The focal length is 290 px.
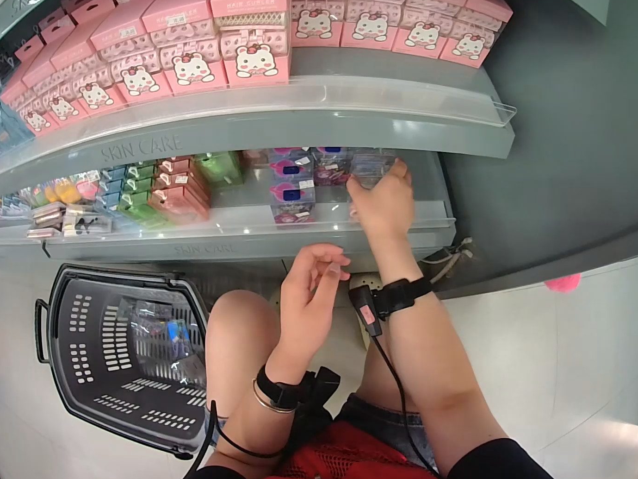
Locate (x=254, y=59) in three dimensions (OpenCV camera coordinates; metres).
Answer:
(-0.072, -0.192, 0.256)

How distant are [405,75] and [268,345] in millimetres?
418

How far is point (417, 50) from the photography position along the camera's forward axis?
1.048 ft

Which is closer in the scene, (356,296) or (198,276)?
(356,296)

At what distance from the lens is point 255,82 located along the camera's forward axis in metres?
0.287

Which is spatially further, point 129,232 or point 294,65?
point 129,232

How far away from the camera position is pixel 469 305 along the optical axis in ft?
3.123

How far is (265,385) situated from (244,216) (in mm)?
301

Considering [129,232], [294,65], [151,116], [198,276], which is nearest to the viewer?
[151,116]

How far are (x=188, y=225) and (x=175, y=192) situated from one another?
0.114m

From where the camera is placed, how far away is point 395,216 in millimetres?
369

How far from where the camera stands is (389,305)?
1.143ft

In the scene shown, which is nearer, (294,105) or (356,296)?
(294,105)

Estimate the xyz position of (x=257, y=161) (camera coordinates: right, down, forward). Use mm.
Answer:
(-122, -154, 539)

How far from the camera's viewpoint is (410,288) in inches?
12.91

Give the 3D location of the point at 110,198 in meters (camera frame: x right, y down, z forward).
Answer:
(-0.366, -0.069, 0.395)

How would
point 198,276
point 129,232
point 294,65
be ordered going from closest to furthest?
point 294,65, point 129,232, point 198,276

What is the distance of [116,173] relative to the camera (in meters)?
0.416

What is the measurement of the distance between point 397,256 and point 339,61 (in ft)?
0.909

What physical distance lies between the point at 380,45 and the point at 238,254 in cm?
43.9

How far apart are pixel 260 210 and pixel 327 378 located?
1.002 ft

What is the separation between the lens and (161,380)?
724mm

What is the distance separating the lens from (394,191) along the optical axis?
374 millimetres
